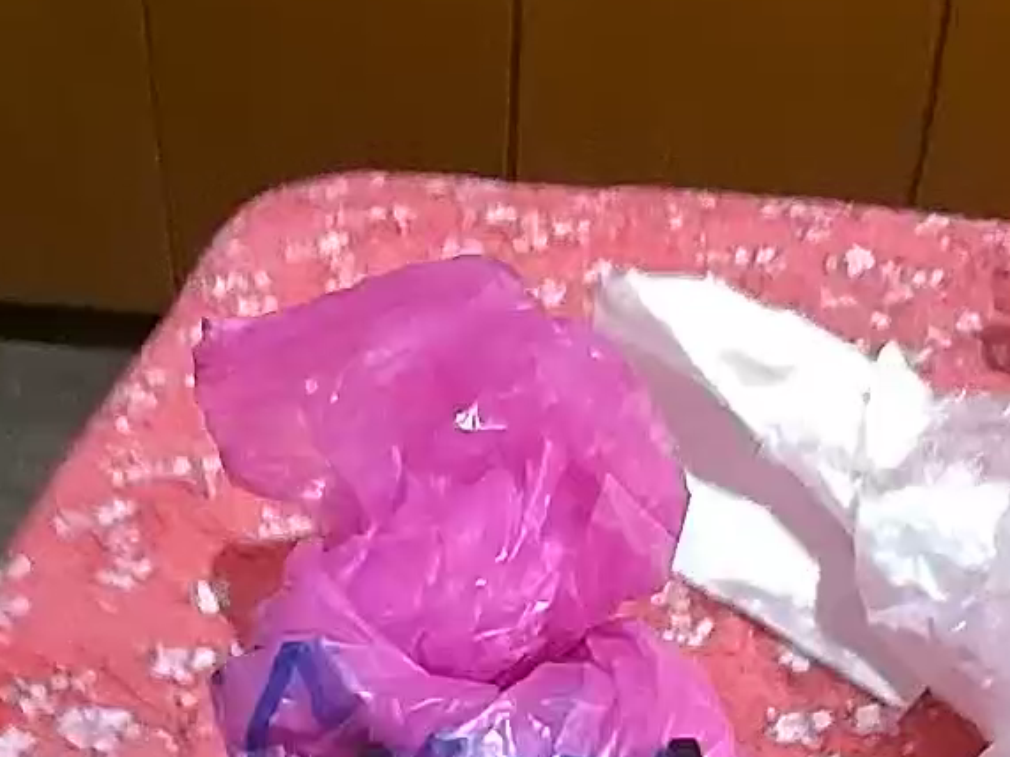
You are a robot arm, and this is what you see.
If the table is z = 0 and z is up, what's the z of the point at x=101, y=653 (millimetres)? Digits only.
0
